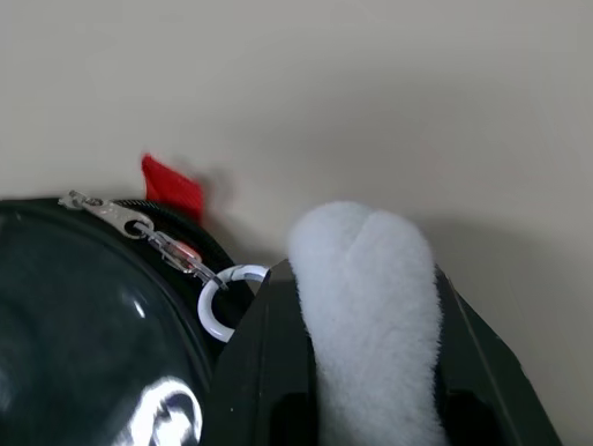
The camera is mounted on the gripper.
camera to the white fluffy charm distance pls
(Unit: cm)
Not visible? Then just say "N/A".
6.6
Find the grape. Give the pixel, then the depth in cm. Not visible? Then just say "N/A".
N/A
